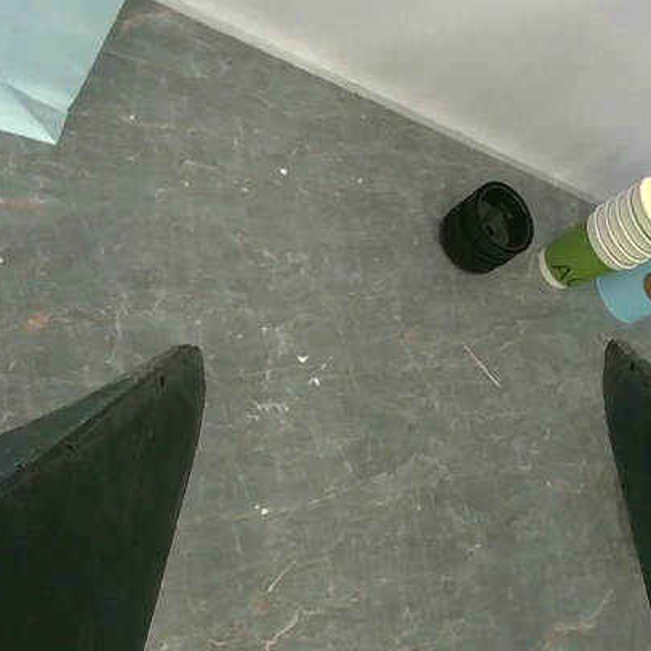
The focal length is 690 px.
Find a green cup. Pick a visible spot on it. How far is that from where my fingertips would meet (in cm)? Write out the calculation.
Where the fingertips would meet: pixel (400, 356), depth ≈ 14.9 cm
Green cup: pixel (570, 263), depth ≈ 89.2 cm
Ahead = object depth − fingertip depth = 89.2 − 14.9 = 74.3 cm
Right of the fingertips ≈ 20.9 cm
Down from the fingertips ≈ -2.7 cm
Distance = √(ahead² + right² + down²) = √(74.3² + 20.9² + (-2.7)²) = 77.2 cm
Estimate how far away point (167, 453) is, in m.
0.124
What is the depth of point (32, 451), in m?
0.087
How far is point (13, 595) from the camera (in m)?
0.076
